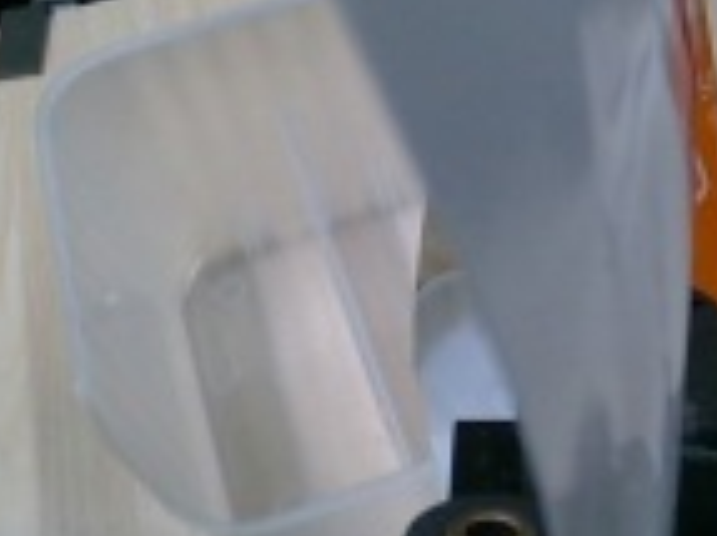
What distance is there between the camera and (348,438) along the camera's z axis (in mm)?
345

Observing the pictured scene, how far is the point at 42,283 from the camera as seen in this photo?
40.2 cm

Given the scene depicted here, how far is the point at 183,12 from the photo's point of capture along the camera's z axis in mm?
487

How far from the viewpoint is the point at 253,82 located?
1.138 ft

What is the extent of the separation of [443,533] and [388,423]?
27.4 centimetres

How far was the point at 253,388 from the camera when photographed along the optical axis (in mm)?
361

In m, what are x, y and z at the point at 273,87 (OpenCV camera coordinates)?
(-0.025, -0.057, 0.350)

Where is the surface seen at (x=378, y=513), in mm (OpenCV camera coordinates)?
(6, 65, 290)

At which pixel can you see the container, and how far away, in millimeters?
[198, 298], 383 millimeters

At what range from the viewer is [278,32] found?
1.105 feet

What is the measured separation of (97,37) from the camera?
1.586 ft

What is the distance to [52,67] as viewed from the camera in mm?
474
